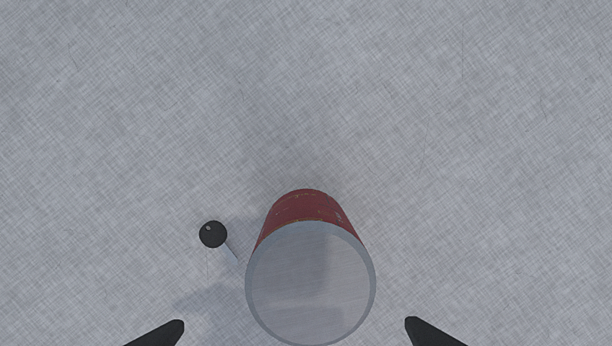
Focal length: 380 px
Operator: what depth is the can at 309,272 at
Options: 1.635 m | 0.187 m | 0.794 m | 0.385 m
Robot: 0.187 m
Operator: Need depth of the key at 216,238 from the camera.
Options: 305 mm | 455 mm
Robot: 305 mm
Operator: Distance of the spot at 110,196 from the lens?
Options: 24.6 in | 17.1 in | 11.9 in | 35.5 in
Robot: 11.9 in
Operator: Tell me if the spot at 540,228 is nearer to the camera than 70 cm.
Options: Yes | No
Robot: Yes
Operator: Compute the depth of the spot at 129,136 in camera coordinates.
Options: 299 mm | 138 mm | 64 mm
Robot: 299 mm
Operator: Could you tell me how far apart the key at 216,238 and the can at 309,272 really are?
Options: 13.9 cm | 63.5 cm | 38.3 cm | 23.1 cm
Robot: 13.9 cm
